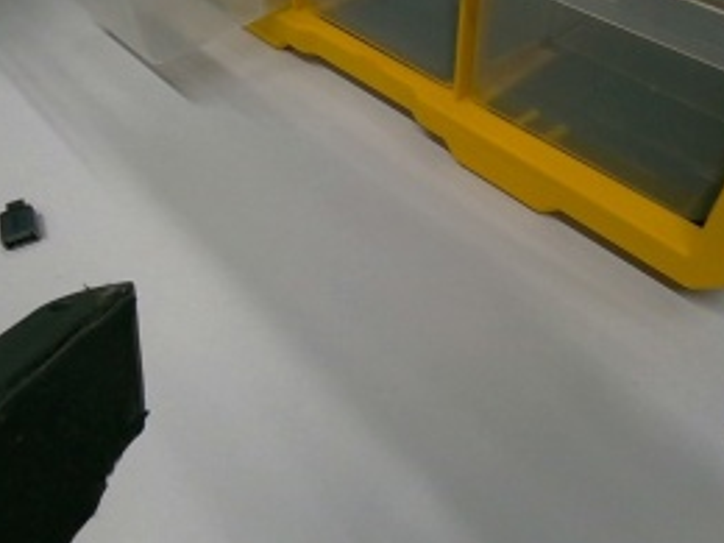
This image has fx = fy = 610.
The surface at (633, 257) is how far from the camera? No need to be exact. 24 centimeters.
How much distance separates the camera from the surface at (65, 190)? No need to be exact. 29 centimeters.
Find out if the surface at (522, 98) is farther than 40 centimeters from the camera No.
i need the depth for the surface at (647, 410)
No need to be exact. 20 centimeters.
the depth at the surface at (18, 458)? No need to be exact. 6 centimeters.
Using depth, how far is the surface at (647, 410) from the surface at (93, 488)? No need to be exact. 18 centimeters.
